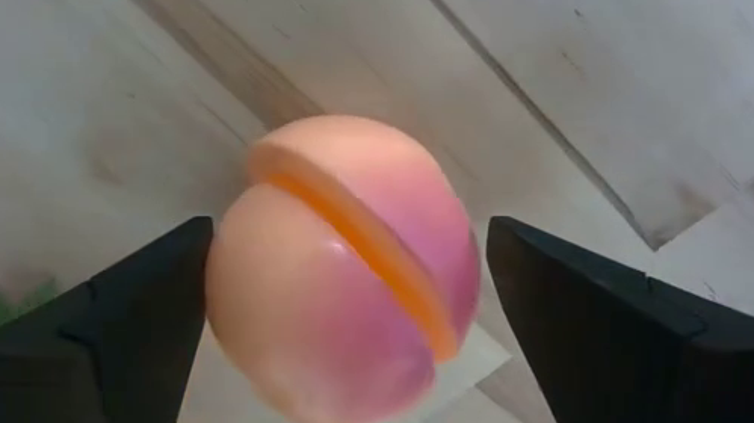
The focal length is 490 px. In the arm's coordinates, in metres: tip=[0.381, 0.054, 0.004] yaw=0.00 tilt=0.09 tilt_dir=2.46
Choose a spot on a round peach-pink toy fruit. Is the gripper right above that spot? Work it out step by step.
Round peach-pink toy fruit: pixel (343, 268)
Where the gripper would land: (366, 237)
Offset right in the image ≈ -0.005 m
Offset up in the image ≈ 0.005 m (measured in the arm's xy plane; from this camera angle, the point appears below the landing spot)
Image right, in the arm's axes = (cos(yaw), sin(yaw)) = (cos(0.00), sin(0.00)) = (1.000, 0.000)
Image up, in the arm's axes = (-sin(yaw), cos(yaw)) = (0.000, 1.000)
Move = offset right × image right + offset up × image up = -0.005 × (1.000, 0.000) + 0.005 × (0.000, 1.000) = (-0.005, 0.005) m
Goal = tip + move = (0.381, 0.054) + (-0.005, 0.005) = (0.376, 0.059) m
Distance to move = √((-0.005)² + 0.005²) = 0.007 m
Lined up (within 0.02 m)? 0.007 < 0.02, so yes
